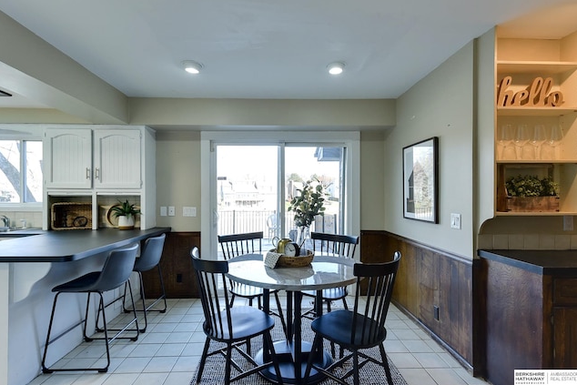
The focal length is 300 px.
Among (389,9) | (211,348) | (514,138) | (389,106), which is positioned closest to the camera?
(389,9)

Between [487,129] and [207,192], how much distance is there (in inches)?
114

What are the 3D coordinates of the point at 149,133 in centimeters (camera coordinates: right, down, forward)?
(-163, -70, 348)

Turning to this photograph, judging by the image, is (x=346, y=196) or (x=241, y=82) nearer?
(x=241, y=82)

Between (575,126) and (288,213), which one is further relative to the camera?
(288,213)

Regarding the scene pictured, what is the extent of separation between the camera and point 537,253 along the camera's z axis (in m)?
1.97

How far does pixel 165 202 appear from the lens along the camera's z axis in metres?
3.66

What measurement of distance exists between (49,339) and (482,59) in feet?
12.1

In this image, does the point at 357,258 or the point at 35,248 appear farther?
the point at 357,258

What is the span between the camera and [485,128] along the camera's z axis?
2.02 meters

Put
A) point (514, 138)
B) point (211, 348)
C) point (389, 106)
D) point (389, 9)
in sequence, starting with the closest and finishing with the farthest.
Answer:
point (389, 9), point (514, 138), point (211, 348), point (389, 106)

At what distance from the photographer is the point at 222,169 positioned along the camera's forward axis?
377cm

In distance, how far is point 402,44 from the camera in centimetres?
218

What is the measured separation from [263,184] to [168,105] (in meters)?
1.43

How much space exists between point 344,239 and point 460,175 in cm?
115

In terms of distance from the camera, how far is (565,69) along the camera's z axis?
6.75ft

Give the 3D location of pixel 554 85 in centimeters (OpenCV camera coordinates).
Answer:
(192, -77, 213)

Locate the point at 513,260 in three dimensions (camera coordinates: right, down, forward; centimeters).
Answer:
(137, 42, 180)

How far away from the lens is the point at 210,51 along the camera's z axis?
7.46ft

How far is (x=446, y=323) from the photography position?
244cm

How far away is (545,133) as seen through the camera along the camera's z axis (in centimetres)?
209

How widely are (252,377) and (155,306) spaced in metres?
1.87

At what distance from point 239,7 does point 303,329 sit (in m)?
2.70
